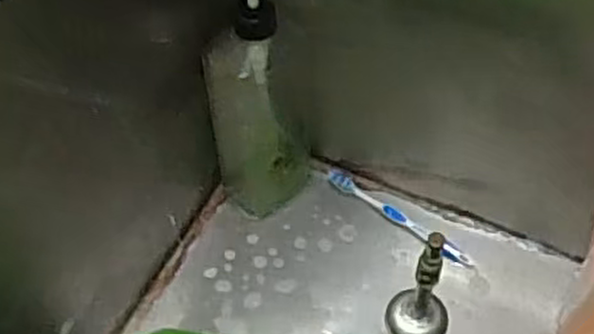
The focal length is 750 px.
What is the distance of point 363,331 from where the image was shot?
2.430ft

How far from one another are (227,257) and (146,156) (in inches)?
6.75

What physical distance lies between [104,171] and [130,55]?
0.210 m

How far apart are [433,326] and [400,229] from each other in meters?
0.181

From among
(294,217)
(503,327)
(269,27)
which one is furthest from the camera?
(294,217)

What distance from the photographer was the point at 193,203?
0.838 meters

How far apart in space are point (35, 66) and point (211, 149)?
0.239 metres

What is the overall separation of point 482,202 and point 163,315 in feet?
1.173

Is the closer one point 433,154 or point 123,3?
point 123,3

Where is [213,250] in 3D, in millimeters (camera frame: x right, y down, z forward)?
(-87, 88, 794)

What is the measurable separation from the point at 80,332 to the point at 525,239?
1.562ft

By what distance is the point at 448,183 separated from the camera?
32.29 inches

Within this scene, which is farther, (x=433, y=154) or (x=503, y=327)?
(x=433, y=154)

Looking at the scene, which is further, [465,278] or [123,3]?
[465,278]

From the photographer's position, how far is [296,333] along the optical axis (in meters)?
0.743

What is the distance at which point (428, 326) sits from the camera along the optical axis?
25.08 inches

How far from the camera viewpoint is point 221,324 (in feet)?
2.443

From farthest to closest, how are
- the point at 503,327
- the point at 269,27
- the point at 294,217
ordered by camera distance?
the point at 294,217
the point at 503,327
the point at 269,27

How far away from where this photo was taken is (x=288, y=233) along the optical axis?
0.807 m

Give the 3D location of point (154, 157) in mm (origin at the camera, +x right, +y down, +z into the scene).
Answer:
(-160, -10, 874)

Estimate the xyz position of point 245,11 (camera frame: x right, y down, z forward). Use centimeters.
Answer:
(-4.2, -12.9, 64.2)

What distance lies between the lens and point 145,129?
34.73 inches

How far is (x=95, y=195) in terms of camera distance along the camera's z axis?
86.8 cm
